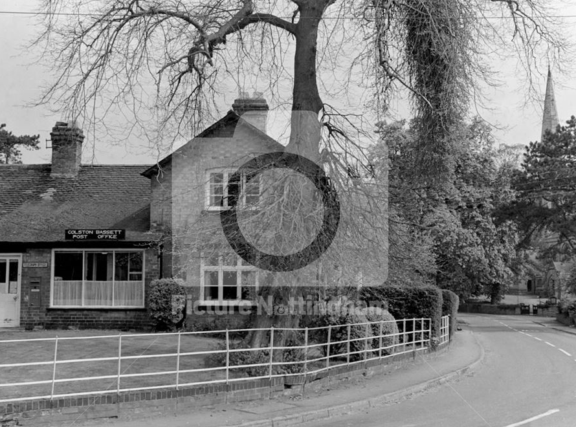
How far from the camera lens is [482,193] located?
127 feet

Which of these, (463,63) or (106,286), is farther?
(106,286)

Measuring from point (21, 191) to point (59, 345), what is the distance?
1030 cm

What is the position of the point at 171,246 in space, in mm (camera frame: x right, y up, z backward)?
(-3760, -1079, -20154)

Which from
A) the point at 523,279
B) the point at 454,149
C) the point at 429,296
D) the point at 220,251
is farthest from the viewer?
the point at 523,279

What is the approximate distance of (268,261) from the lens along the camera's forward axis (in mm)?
11876

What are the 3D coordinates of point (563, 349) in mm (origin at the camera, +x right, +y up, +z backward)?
(10708, -5300, -24398)

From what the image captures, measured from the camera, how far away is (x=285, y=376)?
39.8ft

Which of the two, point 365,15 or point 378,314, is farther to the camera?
point 378,314

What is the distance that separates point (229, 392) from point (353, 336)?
5114 millimetres

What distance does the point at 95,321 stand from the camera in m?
20.6

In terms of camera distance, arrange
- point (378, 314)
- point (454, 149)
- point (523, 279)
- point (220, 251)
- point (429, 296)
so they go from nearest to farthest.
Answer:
point (220, 251)
point (454, 149)
point (378, 314)
point (429, 296)
point (523, 279)

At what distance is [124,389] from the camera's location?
10082mm

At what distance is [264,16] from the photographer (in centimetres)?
1325

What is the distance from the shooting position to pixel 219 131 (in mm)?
21217

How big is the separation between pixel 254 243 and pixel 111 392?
3.59m

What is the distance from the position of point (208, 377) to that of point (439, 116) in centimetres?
683

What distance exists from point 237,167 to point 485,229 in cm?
3005

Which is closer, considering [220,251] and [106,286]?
[220,251]

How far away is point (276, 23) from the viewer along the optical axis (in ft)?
44.4

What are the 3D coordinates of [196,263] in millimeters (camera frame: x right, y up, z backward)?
(-1847, -1012, -12560)

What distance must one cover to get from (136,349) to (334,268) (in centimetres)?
588

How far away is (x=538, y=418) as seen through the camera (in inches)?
405
